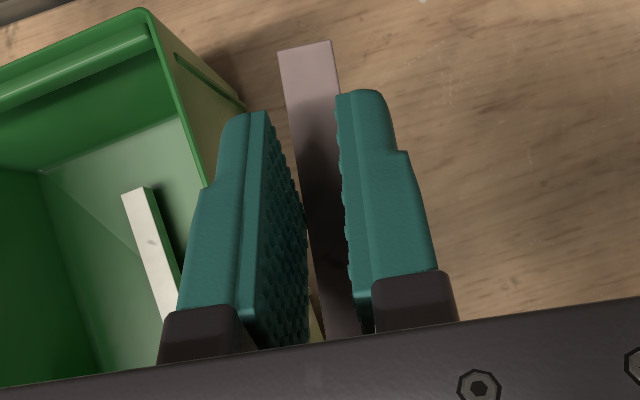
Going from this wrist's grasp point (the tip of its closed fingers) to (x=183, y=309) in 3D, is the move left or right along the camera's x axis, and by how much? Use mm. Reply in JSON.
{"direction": "left", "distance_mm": 21}

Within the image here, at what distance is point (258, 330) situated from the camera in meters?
0.086

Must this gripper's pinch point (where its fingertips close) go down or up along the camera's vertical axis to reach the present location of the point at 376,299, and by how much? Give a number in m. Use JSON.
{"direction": "down", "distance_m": 0.023}

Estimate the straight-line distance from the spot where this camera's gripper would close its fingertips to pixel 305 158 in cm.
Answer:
1.3

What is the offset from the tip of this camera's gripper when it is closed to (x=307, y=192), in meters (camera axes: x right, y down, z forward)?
(-0.003, 0.007, 0.012)

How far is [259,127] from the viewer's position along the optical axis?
0.114 meters

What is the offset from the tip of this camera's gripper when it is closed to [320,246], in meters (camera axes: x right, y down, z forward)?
(0.000, 0.021, 0.011)

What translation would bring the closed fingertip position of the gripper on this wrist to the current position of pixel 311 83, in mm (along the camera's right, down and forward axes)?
(-2, -22, 12)

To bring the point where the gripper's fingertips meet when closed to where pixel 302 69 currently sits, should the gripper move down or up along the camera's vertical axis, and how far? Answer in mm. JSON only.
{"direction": "up", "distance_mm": 26}

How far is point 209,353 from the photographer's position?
7.7 cm

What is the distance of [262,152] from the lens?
0.356 ft

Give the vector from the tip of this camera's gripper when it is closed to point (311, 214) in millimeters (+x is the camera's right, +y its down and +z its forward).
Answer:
(-2, 13, 11)

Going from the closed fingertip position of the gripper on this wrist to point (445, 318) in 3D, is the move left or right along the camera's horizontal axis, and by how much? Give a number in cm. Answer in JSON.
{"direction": "right", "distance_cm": 1.7}

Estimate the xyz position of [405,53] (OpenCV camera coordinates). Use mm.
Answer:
(51, -88, 325)

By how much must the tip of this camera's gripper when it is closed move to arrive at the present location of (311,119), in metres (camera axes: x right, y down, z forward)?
(-0.002, -0.012, 0.012)

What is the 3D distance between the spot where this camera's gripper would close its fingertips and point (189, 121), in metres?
0.100

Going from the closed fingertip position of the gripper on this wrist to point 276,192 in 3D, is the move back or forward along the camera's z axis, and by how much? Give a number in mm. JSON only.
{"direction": "back", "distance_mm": 20}

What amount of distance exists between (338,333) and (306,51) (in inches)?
2.93
